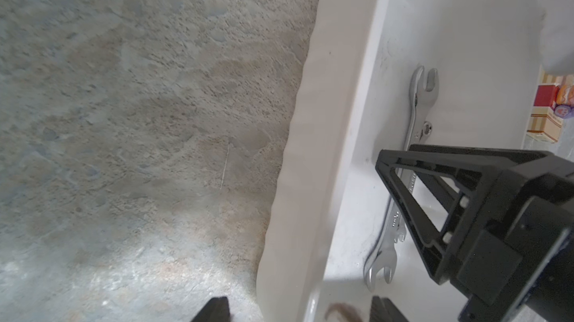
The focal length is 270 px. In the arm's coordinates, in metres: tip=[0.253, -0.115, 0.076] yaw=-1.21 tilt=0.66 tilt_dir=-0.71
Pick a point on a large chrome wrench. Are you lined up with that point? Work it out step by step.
Large chrome wrench: pixel (382, 258)
Where the gripper would land, going straight down: (303, 304)
Offset right in the picture ≈ 0.114 m
Offset up in the picture ≈ -0.046 m, after correcting for the viewing angle (in raw pixels, the point is above the landing spot)
Picture right, in the arm's axes = (cos(yaw), sin(yaw)) = (cos(-1.21), sin(-1.21)) = (0.353, -0.936)
Picture up, in the arm's axes = (-sin(yaw), cos(yaw)) = (0.936, 0.353)
Move = offset right * picture right + offset up * picture up = 0.114 * (0.353, -0.936) + (-0.046) * (0.936, 0.353) = (-0.003, -0.123) m
Goal = tip + move = (0.253, -0.115) + (-0.003, -0.123) = (0.250, -0.238) m
Distance to move = sqrt((-0.003)^2 + (-0.123)^2) = 0.123 m
Lined up (within 0.02 m)? 0.123 >= 0.02, so no
